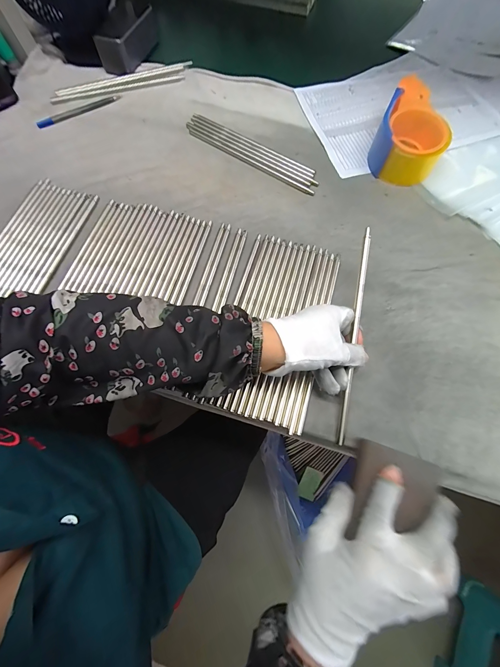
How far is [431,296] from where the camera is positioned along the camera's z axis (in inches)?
13.33

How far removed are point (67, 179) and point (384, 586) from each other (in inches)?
23.72

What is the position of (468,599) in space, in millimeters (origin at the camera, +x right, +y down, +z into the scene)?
(623, 757, 788)

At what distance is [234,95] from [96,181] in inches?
11.21

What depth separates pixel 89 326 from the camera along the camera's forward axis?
0.198 meters

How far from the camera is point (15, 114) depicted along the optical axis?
1.536 feet

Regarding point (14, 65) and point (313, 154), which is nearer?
point (313, 154)

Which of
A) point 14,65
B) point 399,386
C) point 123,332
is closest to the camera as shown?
point 123,332

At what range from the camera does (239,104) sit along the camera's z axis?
48.3cm

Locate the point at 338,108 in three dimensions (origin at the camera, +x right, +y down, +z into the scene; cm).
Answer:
(15.1, -38.1, 47.0)

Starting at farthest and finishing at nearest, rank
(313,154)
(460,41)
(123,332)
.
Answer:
(460,41), (313,154), (123,332)

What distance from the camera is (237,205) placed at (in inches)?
15.44

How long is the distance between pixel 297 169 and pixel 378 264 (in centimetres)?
19.0

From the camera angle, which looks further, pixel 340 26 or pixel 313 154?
pixel 340 26

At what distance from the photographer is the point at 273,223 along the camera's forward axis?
377 millimetres

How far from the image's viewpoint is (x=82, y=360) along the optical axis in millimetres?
204

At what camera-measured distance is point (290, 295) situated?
336 mm

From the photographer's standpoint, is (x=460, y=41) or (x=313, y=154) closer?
(x=313, y=154)

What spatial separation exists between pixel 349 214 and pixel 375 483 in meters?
0.330

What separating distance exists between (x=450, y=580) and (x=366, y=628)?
7.5cm

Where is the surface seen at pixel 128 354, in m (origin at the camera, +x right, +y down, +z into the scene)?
(-0.092, 0.016, 0.210)

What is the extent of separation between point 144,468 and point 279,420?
250 millimetres

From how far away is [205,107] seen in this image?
46.6 centimetres
